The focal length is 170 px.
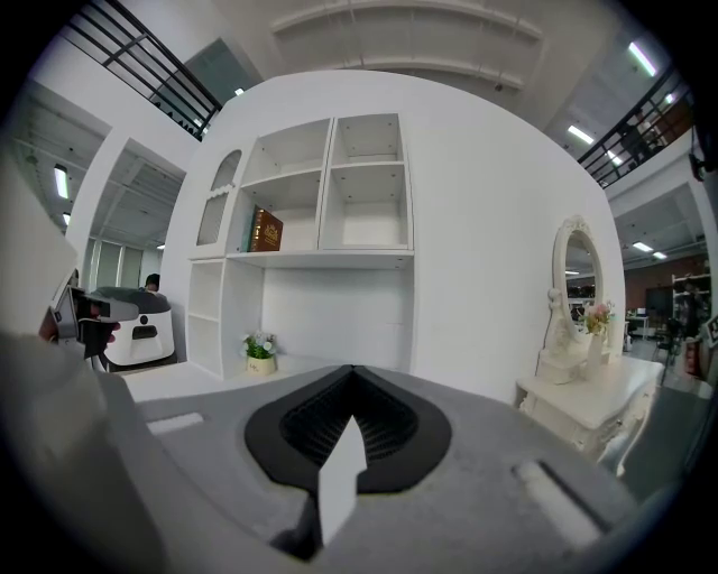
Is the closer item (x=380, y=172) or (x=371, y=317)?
(x=380, y=172)

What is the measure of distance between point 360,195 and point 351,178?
0.116m

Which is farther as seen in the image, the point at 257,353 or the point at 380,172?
the point at 257,353

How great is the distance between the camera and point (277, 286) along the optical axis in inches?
31.18

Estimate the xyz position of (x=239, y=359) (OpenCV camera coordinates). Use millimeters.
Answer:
(-525, 336, 631)

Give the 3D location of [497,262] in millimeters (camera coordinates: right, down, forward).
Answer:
(634, -97, 636)

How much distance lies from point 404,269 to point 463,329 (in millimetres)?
364

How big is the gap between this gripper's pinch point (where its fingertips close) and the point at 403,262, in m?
0.499

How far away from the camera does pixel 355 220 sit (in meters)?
0.756

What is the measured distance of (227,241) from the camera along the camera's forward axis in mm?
569

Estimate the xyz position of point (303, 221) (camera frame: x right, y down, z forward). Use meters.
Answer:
(-0.267, -0.313, 0.793)

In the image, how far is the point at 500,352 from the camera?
60.4 cm

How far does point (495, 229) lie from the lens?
64.6 cm

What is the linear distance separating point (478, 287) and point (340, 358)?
0.679 m

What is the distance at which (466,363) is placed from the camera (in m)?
0.625

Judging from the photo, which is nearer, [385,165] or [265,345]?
[385,165]

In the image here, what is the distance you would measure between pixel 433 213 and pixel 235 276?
907 mm

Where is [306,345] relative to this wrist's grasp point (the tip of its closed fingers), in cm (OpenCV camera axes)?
(-22.6, 23.3, 63.5)

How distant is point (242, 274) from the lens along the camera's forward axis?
667mm

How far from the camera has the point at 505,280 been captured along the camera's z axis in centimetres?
62.6

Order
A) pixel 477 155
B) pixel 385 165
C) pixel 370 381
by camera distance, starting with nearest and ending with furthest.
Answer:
pixel 370 381, pixel 385 165, pixel 477 155

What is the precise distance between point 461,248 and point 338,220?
54.3cm

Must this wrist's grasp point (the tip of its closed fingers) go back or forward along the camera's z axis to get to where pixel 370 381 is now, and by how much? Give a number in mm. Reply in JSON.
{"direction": "back", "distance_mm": 20}

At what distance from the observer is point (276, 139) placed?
2.131 feet

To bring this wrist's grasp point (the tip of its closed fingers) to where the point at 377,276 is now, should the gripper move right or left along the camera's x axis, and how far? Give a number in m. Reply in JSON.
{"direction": "right", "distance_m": 0.094}

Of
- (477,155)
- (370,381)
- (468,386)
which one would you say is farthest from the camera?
(477,155)

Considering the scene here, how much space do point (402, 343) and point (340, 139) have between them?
924mm
